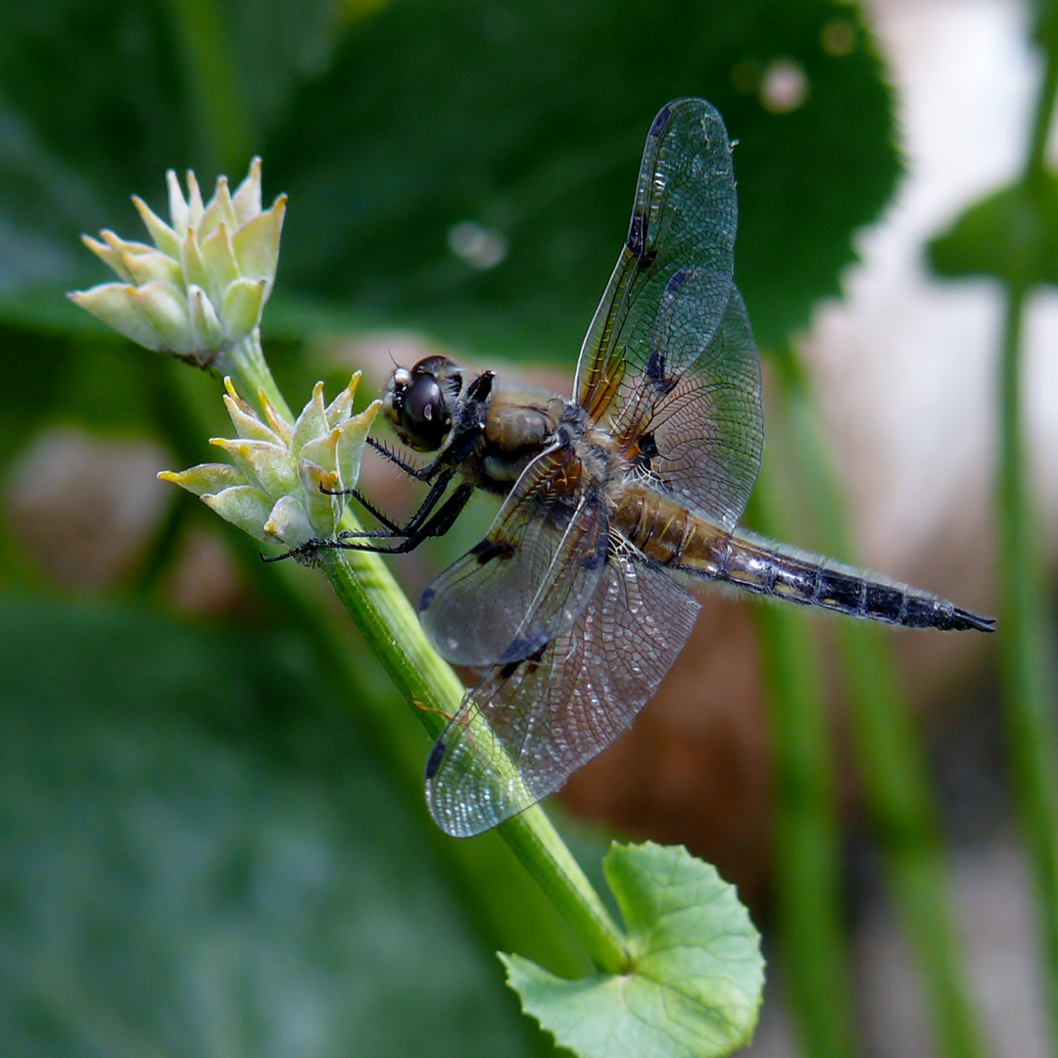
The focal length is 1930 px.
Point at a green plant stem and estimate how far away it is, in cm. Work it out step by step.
Position in the image: (445, 698)
Edges: (230, 355), (614, 970)
Apparent span = sqrt((614 - 230)^2 + (970 - 355)^2) = 725 px
Real span: about 4.2 cm
Depth = focal length * real span / apparent span = 1930 * 4.2 / 725 = 11.2 cm
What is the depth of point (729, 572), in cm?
16.0
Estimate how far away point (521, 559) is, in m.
0.141
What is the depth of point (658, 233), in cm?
15.8
